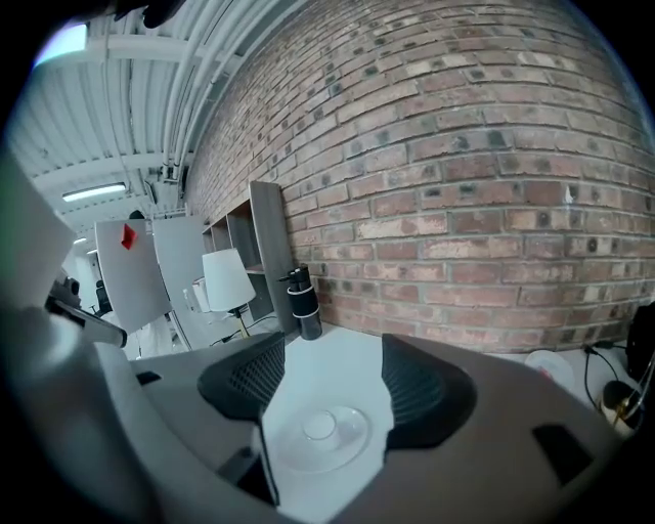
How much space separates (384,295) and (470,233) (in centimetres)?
27.1

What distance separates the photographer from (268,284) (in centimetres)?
53.7

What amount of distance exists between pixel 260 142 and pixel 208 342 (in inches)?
38.00

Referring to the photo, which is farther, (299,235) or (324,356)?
(299,235)

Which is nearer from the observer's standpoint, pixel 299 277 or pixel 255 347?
pixel 255 347

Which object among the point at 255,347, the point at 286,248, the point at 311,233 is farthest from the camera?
the point at 286,248

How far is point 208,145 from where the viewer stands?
110.9 centimetres

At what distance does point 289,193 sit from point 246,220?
0.303 meters

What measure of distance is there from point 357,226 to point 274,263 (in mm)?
329

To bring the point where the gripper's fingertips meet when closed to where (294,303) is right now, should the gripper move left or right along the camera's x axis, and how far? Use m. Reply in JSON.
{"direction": "left", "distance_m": 0.107}

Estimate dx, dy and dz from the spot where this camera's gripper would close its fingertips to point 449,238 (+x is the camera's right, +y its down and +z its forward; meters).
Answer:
(0.277, -0.100, 0.189)

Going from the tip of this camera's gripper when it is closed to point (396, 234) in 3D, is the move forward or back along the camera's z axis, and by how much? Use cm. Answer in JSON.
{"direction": "forward", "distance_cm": 26.1}

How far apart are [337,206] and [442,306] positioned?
40.4 cm

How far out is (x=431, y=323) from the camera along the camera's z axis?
14.13 inches

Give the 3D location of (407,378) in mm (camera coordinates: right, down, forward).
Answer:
(41, 62, 65)

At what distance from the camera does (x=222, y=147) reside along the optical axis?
2.894 feet

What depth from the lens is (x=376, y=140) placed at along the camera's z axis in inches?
13.04

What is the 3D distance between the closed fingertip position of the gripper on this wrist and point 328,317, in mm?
518

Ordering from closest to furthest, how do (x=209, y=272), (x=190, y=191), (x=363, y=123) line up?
(x=363, y=123) < (x=209, y=272) < (x=190, y=191)

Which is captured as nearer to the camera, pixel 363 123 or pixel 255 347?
pixel 255 347

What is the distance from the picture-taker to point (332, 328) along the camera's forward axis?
56.5cm

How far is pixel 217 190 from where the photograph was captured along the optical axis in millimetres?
1056

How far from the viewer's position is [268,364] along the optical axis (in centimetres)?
7.4

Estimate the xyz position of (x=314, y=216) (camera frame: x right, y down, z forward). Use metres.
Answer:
(-0.050, -0.148, 0.511)

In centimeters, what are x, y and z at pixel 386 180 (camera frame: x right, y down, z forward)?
(14.1, -19.8, 34.8)

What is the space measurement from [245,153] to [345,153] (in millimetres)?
668

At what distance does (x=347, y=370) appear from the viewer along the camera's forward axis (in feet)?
1.185
